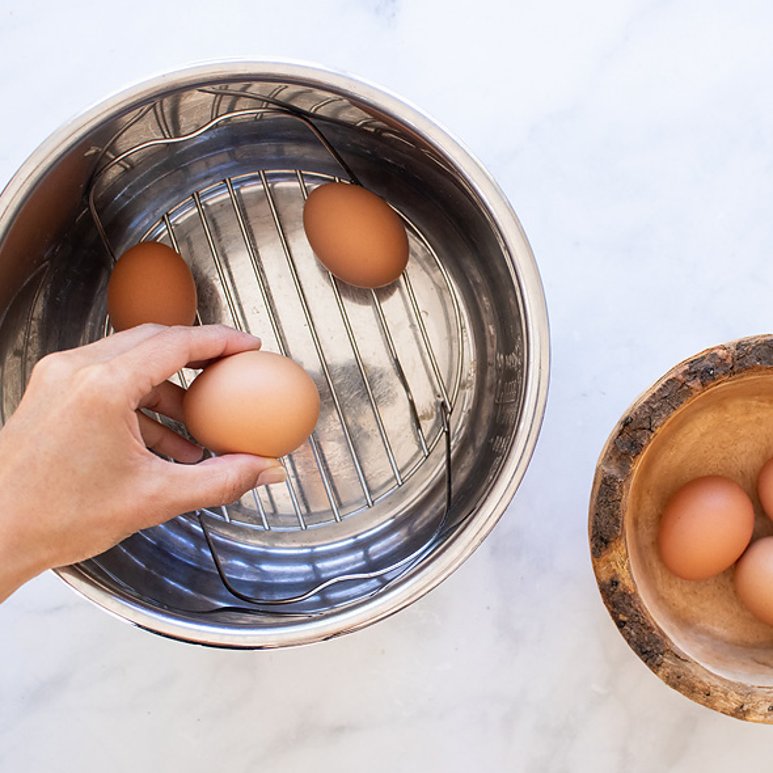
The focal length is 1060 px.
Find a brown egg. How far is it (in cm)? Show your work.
Location: (252, 405)
Edge pixels: (185, 408), (319, 401)
Size in the image = sqrt((319 - 185)^2 + (408 - 401)^2) = 134 px
True size ≈ 5.1 cm
Depth = focal length * true size / size in the image = 1060 * 5.1 / 134 = 40.3 cm
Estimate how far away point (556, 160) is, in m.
0.493
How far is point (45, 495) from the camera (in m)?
0.365
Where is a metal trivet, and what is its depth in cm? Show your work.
Location: (269, 304)
Edge pixels: (206, 88), (398, 575)
Size in the image = sqrt((398 - 206)^2 + (575 - 88)^2) = 523 px
True size ≈ 23.9 cm
Depth = focal length * true size / size in the image = 1060 * 23.9 / 523 = 48.4 cm
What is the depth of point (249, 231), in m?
0.484
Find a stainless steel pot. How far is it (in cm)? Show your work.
Location: (260, 277)
Edge pixels: (108, 104), (448, 570)
Size in the image = sqrt((448 - 108)^2 + (570 - 104)^2) = 577 px
True size ≈ 25.2 cm
Depth = focal length * true size / size in the image = 1060 * 25.2 / 577 = 46.3 cm
